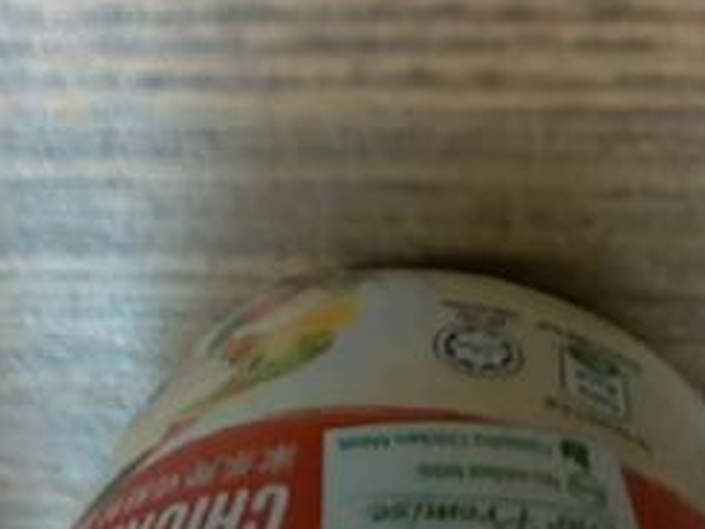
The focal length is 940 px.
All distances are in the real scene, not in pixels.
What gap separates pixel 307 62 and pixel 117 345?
0.040 meters

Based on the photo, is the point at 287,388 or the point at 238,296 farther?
the point at 238,296

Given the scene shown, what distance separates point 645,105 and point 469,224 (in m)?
0.019

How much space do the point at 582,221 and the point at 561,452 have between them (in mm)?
27

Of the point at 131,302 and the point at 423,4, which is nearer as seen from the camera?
the point at 423,4

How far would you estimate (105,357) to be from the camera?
4.13 inches

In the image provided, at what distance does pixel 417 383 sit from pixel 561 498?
14mm

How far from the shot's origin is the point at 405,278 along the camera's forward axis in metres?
0.088

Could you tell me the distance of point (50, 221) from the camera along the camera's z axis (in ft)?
0.319

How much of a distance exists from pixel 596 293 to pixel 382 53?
0.100ft

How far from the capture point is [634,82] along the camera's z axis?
0.258ft

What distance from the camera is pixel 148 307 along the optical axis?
0.101 meters

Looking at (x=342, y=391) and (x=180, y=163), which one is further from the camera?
(x=180, y=163)

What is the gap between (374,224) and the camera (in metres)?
0.090

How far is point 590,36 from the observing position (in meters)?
0.078

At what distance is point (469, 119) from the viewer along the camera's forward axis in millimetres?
83

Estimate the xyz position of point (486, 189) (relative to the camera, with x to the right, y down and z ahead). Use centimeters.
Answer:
(1.3, -0.7, 8.6)

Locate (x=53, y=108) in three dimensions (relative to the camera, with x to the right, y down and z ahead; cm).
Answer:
(-2.8, -1.5, 9.1)

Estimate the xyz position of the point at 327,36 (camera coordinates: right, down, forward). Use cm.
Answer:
(-0.2, -2.0, 8.2)

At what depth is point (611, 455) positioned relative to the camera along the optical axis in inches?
2.66
